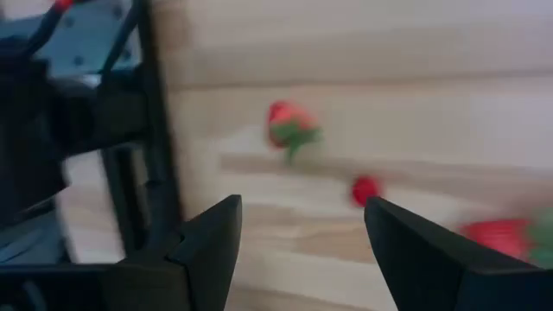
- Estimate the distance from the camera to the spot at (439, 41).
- 6.5 in
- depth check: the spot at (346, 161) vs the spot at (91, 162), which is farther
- the spot at (91, 162)
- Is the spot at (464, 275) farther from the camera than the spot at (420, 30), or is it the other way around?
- the spot at (420, 30)
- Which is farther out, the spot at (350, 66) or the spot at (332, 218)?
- the spot at (332, 218)
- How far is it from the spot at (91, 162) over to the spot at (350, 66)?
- 11.1 in
